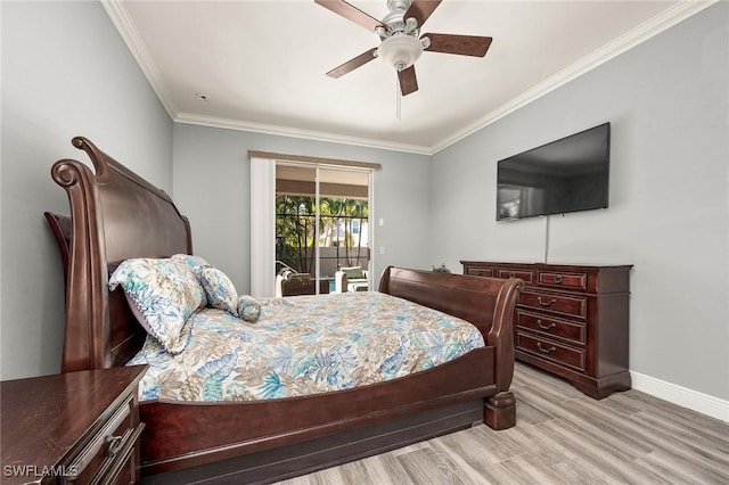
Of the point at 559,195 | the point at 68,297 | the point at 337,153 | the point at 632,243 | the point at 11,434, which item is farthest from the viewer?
the point at 337,153

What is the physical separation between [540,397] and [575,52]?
2950 millimetres

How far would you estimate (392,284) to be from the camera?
9.78 feet

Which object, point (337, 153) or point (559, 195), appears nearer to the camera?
point (559, 195)

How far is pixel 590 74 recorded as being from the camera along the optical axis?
2.79 metres

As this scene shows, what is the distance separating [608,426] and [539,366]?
80 centimetres

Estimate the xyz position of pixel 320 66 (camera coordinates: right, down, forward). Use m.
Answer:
(-0.42, -1.67, 2.86)

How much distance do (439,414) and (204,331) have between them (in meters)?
1.37

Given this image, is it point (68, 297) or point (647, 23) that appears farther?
point (647, 23)

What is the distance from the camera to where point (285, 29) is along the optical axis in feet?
7.77

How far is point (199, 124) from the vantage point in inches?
155

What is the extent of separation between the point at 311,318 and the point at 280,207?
112 inches

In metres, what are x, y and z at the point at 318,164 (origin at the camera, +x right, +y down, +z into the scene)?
(-0.69, -1.17, 4.52)

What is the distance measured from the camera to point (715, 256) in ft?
6.65

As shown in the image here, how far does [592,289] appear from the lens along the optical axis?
7.51 feet

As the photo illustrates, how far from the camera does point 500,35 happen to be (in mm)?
2438

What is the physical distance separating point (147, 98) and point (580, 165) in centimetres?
406

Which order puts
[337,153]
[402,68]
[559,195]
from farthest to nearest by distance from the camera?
[337,153], [559,195], [402,68]

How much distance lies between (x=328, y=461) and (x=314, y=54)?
3.01m

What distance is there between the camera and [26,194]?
128cm

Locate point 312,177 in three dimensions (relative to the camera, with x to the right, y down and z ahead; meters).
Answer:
(-0.79, -1.00, 4.60)

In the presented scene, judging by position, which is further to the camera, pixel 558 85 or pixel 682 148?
pixel 558 85

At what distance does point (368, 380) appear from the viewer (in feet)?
5.06
